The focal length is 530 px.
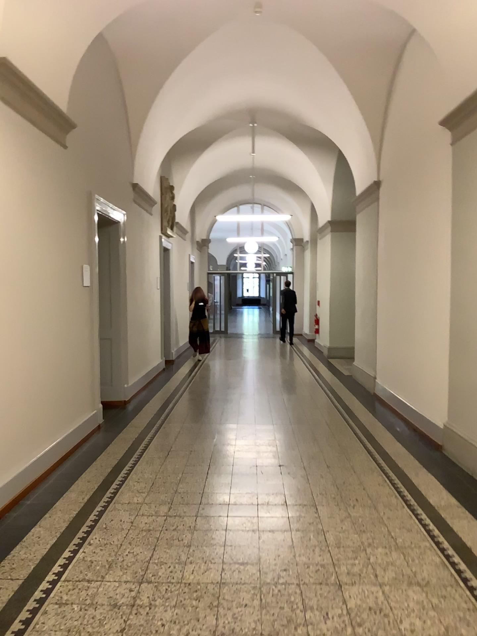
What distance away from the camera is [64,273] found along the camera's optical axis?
4.79 metres

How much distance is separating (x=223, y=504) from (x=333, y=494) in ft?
2.64

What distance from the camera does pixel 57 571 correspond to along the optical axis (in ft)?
9.12

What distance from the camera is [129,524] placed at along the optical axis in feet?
11.0

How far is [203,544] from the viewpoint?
3086 mm

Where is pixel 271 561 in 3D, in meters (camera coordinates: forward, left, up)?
(2.89, -0.17, -1.34)

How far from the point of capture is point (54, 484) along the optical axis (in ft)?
13.0

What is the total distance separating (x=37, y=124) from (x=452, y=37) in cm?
354

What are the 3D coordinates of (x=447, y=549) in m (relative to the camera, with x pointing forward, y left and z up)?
(3.03, -1.18, -1.33)

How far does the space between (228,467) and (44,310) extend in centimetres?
197

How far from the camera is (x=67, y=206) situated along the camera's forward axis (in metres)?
4.88

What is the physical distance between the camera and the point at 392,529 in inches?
129

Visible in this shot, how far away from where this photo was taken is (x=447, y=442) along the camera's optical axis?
15.7ft

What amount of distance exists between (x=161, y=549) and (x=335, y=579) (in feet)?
3.23

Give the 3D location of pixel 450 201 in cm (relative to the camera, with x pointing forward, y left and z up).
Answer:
(464, -183, 100)

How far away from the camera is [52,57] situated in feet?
14.5
